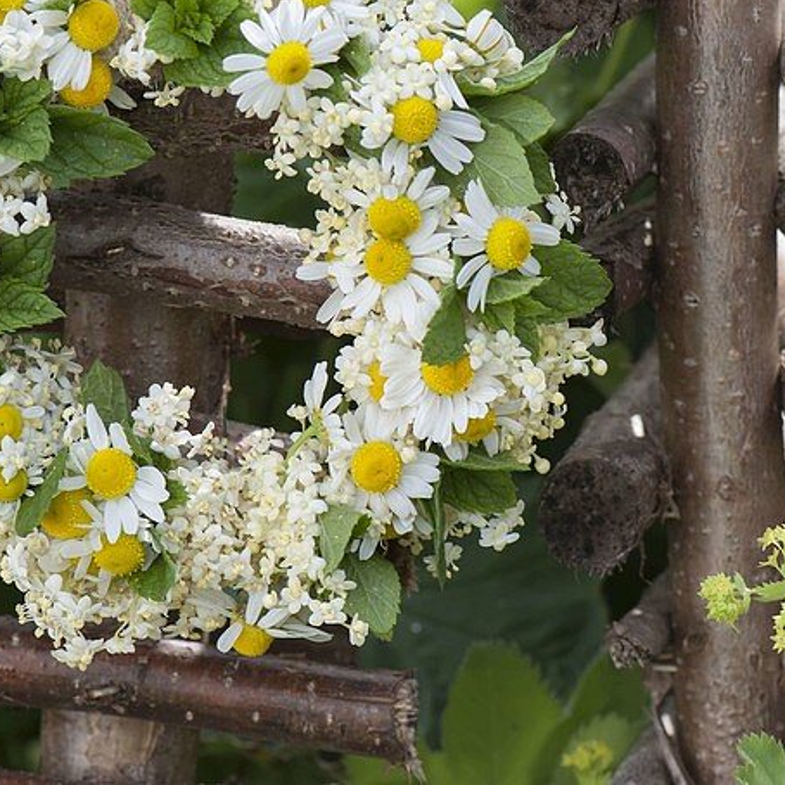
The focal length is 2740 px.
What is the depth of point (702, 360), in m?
0.54
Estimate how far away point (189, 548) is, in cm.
50.6
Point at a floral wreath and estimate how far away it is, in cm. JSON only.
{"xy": [377, 242], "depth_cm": 49.2}
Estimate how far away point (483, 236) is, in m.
0.49
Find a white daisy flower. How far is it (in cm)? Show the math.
Location: (114, 479)
Edges: (83, 412), (142, 531)
Size in the image = √((142 - 83)² + (531 - 412)²) = 133 px
True size ≈ 2.4 cm
Distance = focal length · true size / size in the image = 2740 · 2.4 / 133 = 49.4 cm
